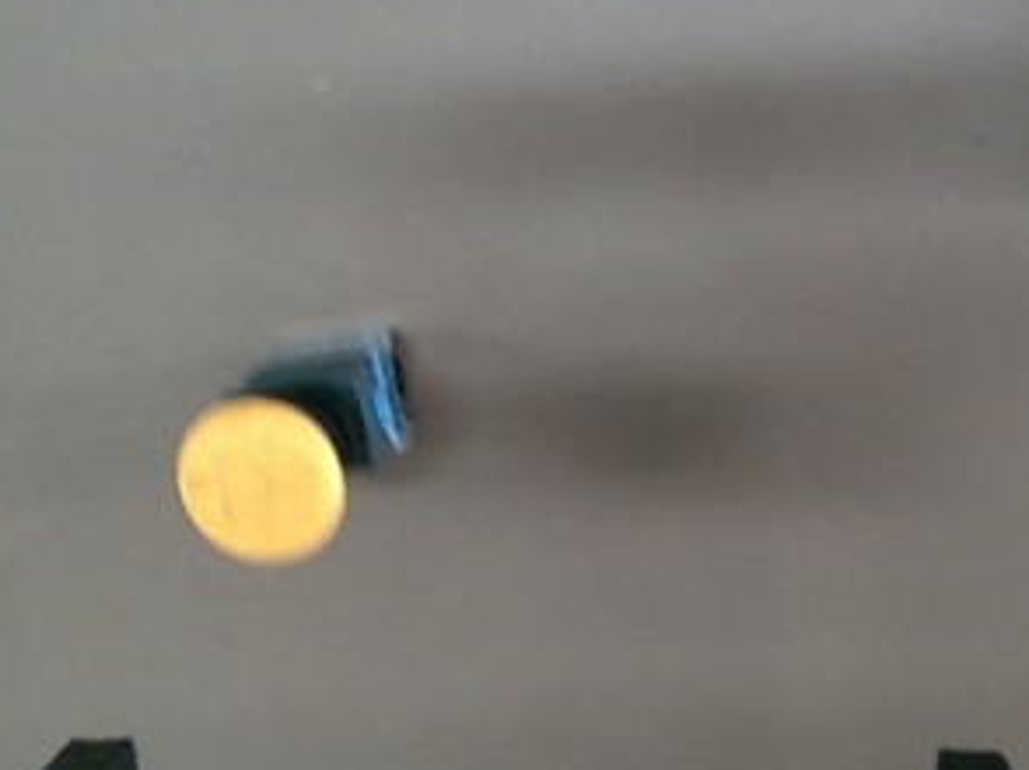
Q: Is the 7 cm finger gap wide enough to fit the yellow button?
(a) No (b) Yes
A: (b) Yes
Q: right or left: to end up in the horizontal centre of the frame, which way does the yellow button move?
(a) left (b) right
A: (b) right
